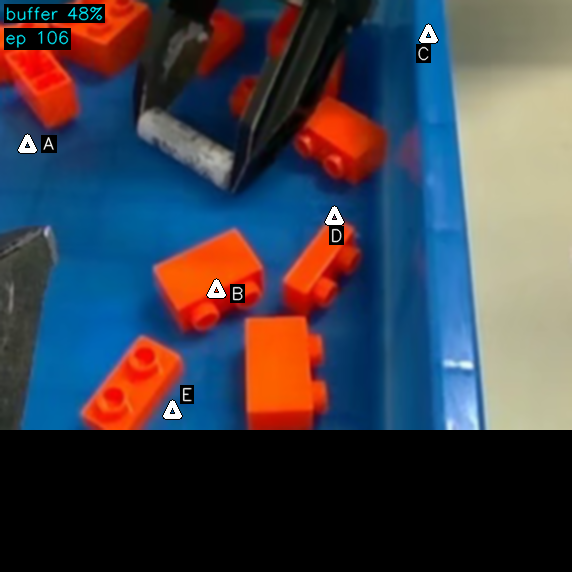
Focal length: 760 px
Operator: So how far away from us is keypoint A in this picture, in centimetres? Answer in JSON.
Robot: {"result_cm": 29.1}
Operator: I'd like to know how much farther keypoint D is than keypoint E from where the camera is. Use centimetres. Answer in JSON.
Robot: {"result_cm": 4.5}
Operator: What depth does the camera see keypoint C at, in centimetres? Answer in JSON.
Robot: {"result_cm": 25.0}
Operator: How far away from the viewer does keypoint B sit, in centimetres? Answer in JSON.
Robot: {"result_cm": 23.4}
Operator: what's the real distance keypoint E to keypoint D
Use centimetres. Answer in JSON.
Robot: {"result_cm": 8.8}
